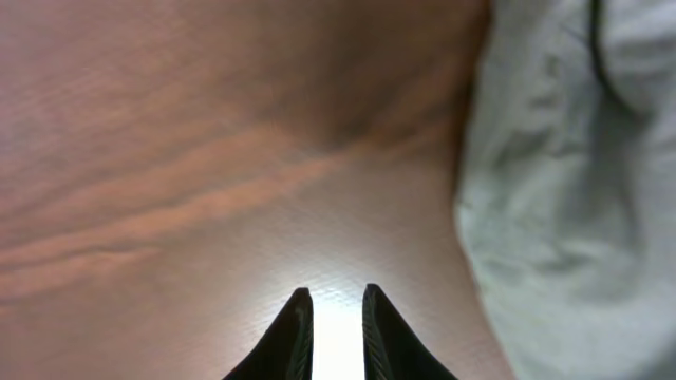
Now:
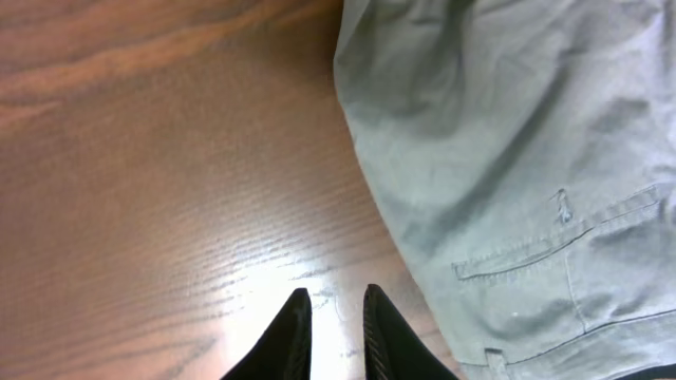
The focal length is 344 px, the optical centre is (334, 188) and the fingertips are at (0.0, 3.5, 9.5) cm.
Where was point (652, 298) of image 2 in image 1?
out of view
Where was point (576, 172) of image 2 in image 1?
out of view
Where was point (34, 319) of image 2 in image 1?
out of view
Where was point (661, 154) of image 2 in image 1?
out of view
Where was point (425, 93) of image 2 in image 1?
[580, 244]
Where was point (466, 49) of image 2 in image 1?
[638, 193]
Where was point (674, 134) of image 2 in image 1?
out of view
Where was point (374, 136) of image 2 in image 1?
[513, 293]
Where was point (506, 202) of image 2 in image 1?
out of view
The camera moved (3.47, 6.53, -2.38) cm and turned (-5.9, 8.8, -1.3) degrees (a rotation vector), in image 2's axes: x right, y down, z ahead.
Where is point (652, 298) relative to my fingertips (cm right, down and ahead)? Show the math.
In image 1: out of view, so can't triangulate
Depth ≈ 21.9 cm
Right of the camera ≈ 20.4 cm
Down from the camera ≈ 7.1 cm
Offset = (right, down, depth) − fingertips = (20.4, 7.1, 21.9) − (0.0, 3.5, 9.5) = (20.4, 3.6, 12.4) cm
If I closed now, would that point be between the fingertips? no
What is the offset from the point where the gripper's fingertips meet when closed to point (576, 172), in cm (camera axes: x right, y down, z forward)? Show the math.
In image 1: out of view, so can't triangulate
Depth ≈ 20.1 cm
Right of the camera ≈ 14.3 cm
Down from the camera ≈ -0.9 cm
Offset = (right, down, depth) − fingertips = (14.3, -0.9, 20.1) − (0.0, 3.5, 9.5) = (14.3, -4.4, 10.6) cm
If I closed now, would that point be between the fingertips? no
